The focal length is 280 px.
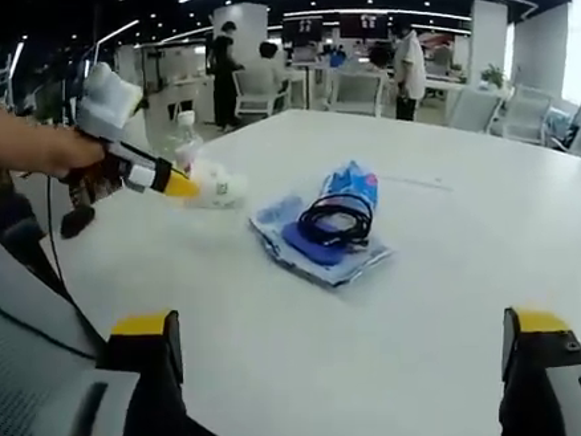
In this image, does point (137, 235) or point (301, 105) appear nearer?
point (137, 235)

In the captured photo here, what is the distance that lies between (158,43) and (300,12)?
3442 millimetres

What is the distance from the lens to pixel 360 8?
4.970m

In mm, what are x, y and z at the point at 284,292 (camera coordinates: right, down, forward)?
(-9, 91, 336)

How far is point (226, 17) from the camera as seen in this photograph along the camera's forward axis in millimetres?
5161

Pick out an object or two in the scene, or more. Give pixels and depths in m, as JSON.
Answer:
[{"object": "cup", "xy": [216, 186], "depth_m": 0.365}, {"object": "worktop", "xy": [480, 278], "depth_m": 0.306}]

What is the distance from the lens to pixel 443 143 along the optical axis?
2.567ft

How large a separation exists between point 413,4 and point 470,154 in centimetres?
609.1

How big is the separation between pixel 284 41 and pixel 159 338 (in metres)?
4.144

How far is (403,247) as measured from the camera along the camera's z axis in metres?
0.387

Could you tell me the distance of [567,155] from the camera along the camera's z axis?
68.6cm

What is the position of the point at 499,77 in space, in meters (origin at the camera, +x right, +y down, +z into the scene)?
(2.521, -1.725, 2.411)

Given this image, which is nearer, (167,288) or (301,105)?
(167,288)

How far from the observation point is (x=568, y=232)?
337 millimetres

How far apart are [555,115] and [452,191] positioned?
8.469 feet

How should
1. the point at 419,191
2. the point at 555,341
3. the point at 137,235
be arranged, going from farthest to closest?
the point at 419,191 → the point at 137,235 → the point at 555,341

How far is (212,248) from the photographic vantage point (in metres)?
0.419

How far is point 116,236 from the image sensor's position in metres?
0.453
